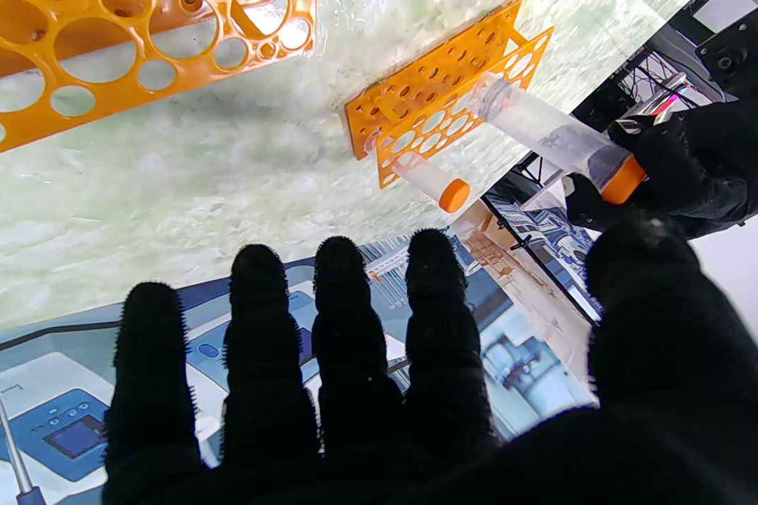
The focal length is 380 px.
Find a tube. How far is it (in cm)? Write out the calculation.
Position in the image: (550, 129)
Opposite edges: (477, 83), (636, 188)
Apparent size = √((636 - 477)² + (188 - 83)²) = 191 px
Actual size ≈ 11.8 cm
Depth = focal length · actual size / apparent size = 380 · 11.8 / 191 = 23.5 cm
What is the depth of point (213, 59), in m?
0.19
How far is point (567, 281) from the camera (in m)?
1.59
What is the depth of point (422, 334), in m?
0.11
